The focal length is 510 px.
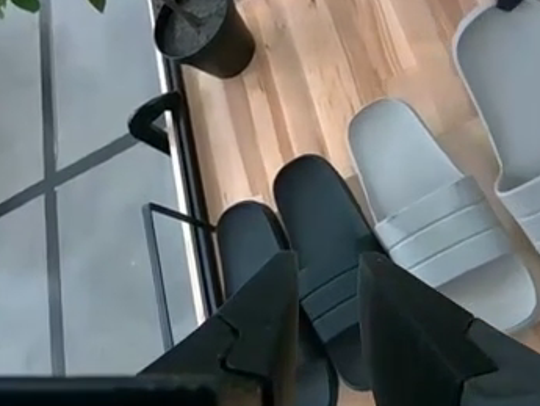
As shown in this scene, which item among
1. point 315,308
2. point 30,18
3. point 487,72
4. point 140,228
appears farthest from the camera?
point 30,18

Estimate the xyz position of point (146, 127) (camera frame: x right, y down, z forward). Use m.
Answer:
(-0.184, -0.113, 0.764)

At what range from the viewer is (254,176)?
67.5cm

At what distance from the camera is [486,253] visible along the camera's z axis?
41.7cm

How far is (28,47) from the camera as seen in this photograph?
9.116 ft

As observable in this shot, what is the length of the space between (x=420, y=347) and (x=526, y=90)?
14.89 inches

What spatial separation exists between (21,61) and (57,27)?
291 millimetres

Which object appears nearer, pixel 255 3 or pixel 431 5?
pixel 431 5

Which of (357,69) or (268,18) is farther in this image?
(268,18)

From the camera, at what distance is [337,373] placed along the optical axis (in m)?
0.491

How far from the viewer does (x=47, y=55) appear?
2.667 meters

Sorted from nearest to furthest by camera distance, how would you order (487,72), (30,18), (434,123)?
(487,72) → (434,123) → (30,18)

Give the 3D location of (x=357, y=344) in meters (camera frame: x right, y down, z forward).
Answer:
(0.081, 0.130, 0.468)

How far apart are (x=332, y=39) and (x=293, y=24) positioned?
0.245ft

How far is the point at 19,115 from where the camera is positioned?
8.683 ft

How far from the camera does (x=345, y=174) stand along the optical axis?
607 millimetres

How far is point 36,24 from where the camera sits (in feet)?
9.207

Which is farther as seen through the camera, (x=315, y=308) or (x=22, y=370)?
(x=22, y=370)

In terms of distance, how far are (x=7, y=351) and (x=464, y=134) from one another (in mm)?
2297

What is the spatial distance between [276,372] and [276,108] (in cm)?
64.1

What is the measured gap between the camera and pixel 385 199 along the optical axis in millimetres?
498

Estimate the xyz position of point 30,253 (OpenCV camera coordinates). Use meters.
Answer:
(-1.073, 0.224, 2.318)

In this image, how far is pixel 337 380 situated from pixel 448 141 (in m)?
0.260
